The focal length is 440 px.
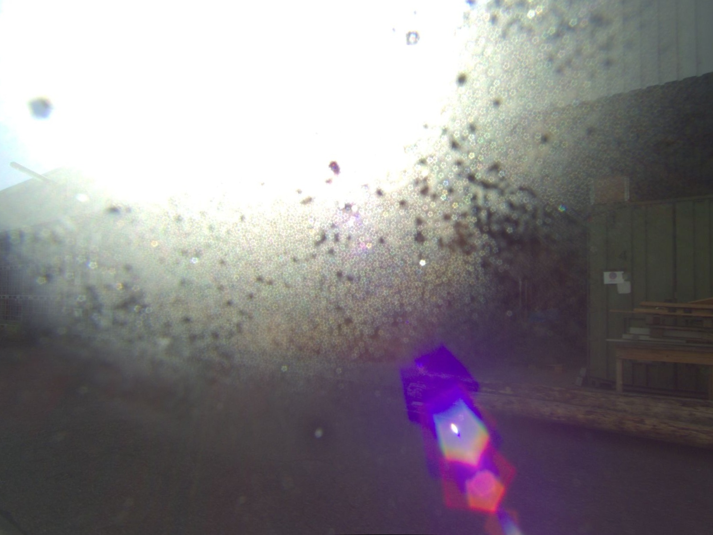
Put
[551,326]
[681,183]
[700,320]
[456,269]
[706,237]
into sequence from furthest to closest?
[681,183] → [456,269] → [551,326] → [706,237] → [700,320]

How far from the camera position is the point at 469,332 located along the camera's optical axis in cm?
884

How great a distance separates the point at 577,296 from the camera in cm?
1834

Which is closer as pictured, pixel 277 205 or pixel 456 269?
pixel 456 269

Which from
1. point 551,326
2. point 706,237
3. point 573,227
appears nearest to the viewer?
point 706,237

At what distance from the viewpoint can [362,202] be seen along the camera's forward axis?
54.8 ft

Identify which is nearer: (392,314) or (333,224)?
(392,314)

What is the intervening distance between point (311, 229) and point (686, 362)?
609 inches

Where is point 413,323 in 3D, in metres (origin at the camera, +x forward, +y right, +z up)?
(8.69, 1.15, -1.08)

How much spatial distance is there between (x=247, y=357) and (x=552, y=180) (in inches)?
387

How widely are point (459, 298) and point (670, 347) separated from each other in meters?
4.96

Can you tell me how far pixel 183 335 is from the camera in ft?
48.4

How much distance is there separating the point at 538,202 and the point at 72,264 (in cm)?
1601

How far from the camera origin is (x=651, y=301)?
21.3 ft

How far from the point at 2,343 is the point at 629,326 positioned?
15663 millimetres

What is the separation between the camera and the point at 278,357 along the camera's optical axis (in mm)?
9842

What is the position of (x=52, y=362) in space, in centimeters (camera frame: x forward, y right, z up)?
(962, -640, -192)

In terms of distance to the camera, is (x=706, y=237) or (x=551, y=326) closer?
(x=706, y=237)

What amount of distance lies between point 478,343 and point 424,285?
2.05 meters

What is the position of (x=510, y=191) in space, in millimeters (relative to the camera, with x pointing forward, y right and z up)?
(13958, 5011, 2381)

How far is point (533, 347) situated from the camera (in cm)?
846

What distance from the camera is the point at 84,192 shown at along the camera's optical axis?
586 inches

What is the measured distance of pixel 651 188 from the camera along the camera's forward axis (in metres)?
12.5
